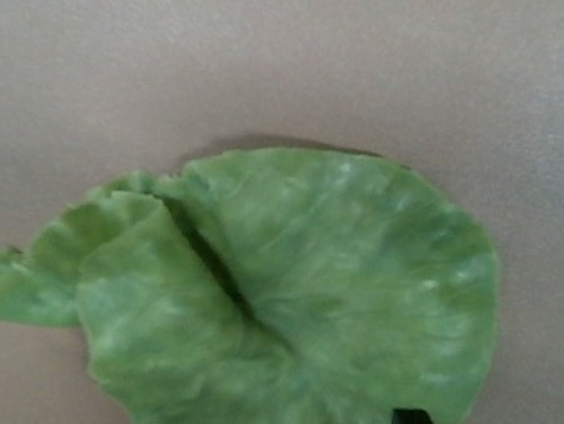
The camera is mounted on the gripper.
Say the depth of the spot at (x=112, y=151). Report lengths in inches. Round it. 7 in
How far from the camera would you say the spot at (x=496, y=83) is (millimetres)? 180 mm
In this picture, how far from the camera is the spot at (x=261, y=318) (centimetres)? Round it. 19 cm
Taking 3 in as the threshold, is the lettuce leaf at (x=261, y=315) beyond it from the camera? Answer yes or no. Yes
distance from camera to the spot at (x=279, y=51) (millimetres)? 178 mm
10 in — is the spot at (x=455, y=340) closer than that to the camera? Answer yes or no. Yes
